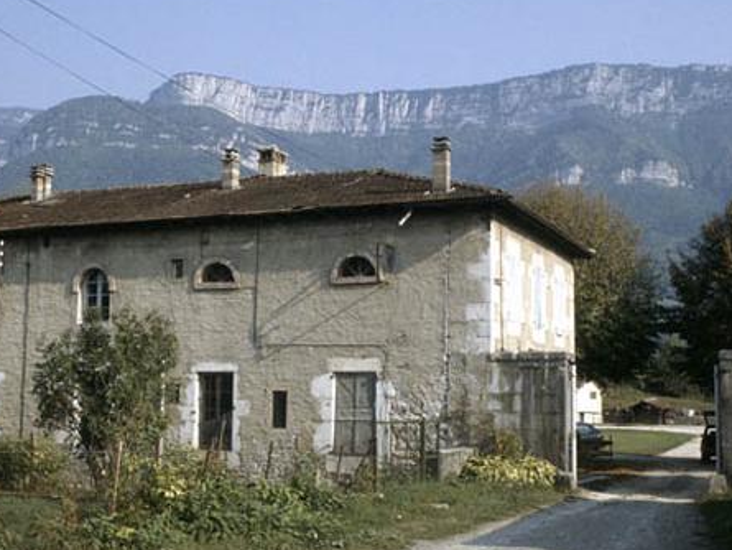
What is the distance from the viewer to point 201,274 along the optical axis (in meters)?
23.3

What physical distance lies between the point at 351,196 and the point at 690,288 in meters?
16.5

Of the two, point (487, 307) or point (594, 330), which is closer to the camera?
point (487, 307)

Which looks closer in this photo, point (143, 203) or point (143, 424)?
point (143, 424)

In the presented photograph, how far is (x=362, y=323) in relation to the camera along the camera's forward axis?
854 inches

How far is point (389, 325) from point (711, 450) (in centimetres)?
1595

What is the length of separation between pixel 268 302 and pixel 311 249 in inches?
57.8

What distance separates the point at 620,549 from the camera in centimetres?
1260

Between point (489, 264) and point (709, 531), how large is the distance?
770 cm

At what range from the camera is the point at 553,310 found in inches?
1031

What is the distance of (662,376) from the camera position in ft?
163

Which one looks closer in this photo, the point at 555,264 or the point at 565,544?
the point at 565,544

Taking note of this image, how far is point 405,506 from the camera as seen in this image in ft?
49.6

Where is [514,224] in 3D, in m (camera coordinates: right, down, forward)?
(3.15, -1.07, 22.84)

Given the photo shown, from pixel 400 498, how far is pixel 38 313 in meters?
12.3

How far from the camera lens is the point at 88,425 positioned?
45.9 feet

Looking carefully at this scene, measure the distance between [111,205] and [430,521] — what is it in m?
14.3

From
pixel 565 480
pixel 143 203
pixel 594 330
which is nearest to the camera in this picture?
pixel 565 480

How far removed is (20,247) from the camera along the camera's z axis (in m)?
24.9

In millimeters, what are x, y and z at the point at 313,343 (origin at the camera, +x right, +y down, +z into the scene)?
(-1106, 1428, 22022)

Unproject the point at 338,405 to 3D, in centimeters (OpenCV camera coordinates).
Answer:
(-58, 270, 2176)

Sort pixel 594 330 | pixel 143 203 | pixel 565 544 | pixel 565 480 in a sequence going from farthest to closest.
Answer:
pixel 594 330 → pixel 143 203 → pixel 565 480 → pixel 565 544

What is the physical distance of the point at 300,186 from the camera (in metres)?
24.7
